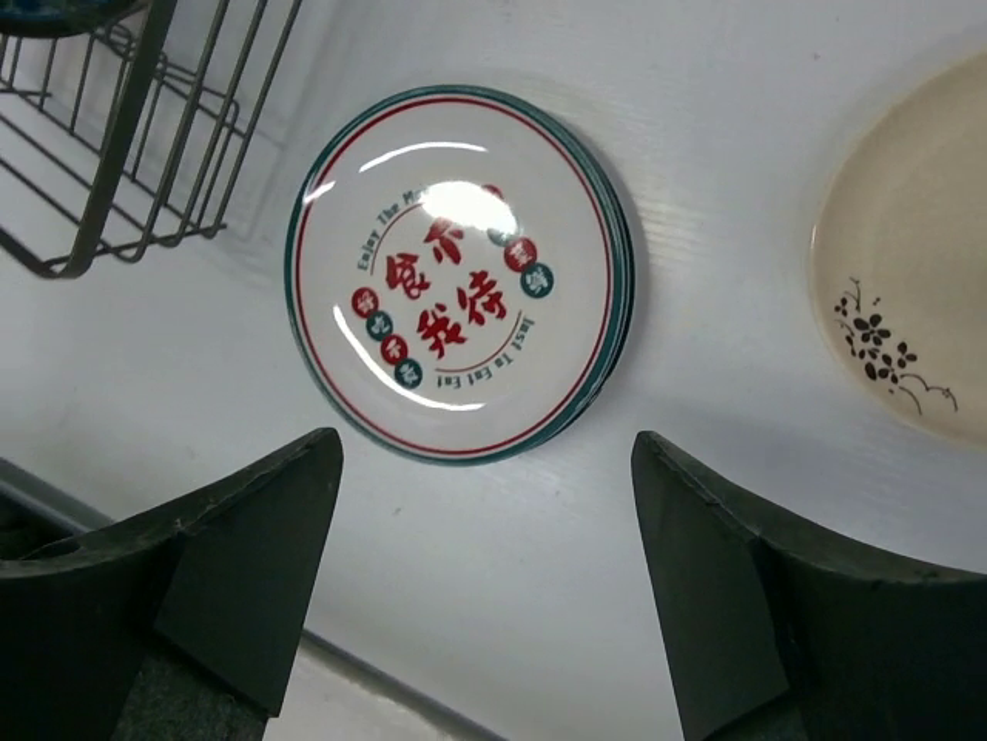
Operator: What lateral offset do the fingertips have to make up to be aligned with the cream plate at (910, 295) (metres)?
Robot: Right 0.166 metres.
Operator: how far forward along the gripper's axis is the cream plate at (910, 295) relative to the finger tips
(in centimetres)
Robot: 9.5 centimetres.
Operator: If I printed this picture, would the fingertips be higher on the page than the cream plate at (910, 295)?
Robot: No.
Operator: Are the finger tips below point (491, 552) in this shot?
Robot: No.
